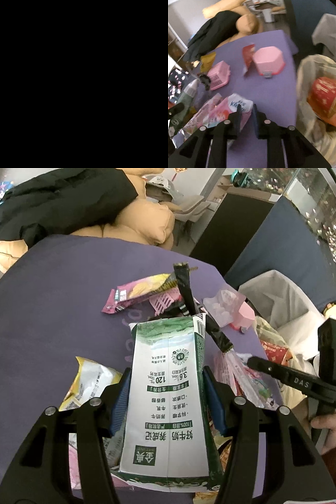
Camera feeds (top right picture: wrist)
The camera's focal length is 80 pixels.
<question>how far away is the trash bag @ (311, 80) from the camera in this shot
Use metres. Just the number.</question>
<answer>0.184</answer>
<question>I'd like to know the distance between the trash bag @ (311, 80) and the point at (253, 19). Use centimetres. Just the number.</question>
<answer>47.1</answer>
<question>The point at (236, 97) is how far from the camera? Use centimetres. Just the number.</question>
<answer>13.6</answer>
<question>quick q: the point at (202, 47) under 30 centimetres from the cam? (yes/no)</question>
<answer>No</answer>
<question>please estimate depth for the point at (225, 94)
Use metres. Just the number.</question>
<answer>0.175</answer>
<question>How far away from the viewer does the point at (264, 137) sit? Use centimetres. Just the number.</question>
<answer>6.5</answer>
